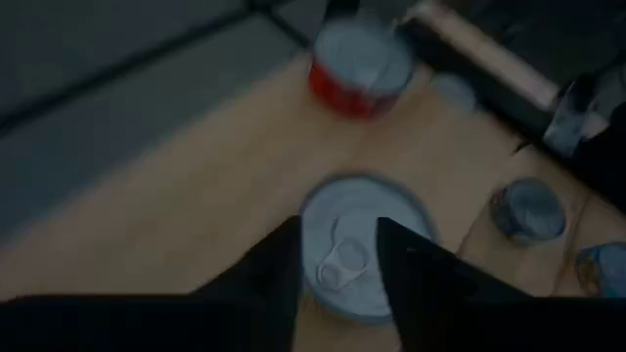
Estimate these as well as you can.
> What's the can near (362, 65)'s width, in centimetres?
7.6 centimetres
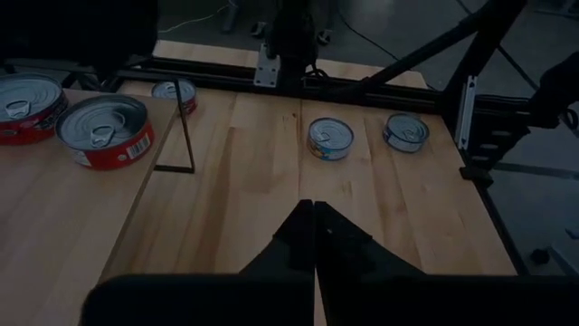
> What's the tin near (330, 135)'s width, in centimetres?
8.6 centimetres
